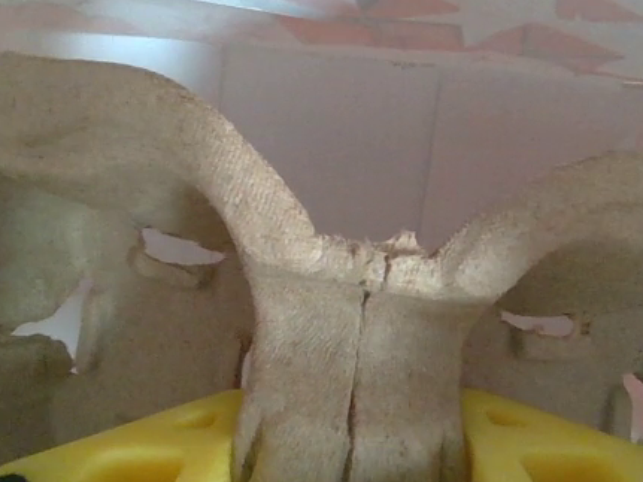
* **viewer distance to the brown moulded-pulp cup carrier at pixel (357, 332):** 7 cm.
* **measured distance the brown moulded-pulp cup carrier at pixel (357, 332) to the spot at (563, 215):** 3 cm.
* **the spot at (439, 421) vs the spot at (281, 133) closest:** The spot at (439, 421).
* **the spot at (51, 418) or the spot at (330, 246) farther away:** The spot at (51, 418).
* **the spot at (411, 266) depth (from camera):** 7 cm.
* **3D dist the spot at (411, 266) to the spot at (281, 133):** 12 cm.
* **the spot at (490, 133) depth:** 19 cm.
